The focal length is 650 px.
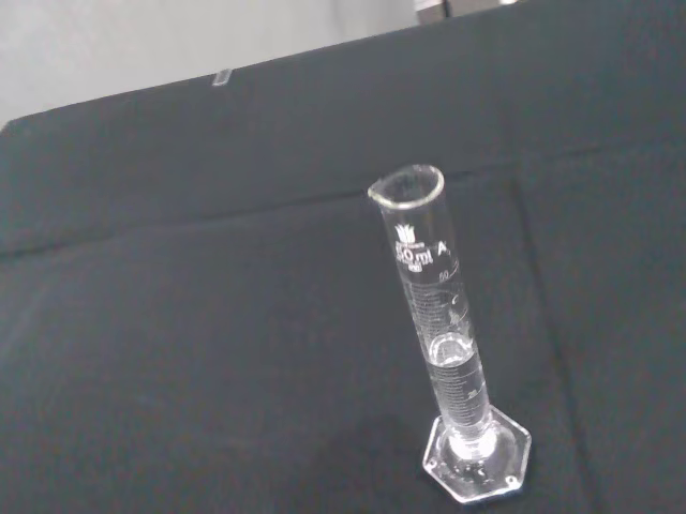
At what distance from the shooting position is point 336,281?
0.52m

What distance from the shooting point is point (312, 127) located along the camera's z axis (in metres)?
0.72

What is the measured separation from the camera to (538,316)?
1.458 feet

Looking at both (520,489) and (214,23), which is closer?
(520,489)

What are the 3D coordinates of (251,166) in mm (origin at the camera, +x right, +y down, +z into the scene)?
(-100, -97, 690)

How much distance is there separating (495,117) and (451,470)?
0.38 meters

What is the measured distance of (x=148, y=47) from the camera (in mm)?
1863

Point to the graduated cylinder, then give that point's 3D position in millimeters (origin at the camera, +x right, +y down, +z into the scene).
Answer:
[449,354], at (49, 46, 309)

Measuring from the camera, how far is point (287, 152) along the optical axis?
691 millimetres

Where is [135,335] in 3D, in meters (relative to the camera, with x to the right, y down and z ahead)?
(-0.172, 0.064, 0.537)

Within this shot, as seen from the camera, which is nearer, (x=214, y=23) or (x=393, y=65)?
(x=393, y=65)

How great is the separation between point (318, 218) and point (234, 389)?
18.8cm

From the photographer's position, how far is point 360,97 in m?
0.74

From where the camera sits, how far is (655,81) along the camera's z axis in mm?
616

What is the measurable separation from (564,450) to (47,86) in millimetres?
1950

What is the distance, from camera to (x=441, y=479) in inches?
14.57

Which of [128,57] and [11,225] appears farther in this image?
[128,57]

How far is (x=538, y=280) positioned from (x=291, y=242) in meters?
0.22
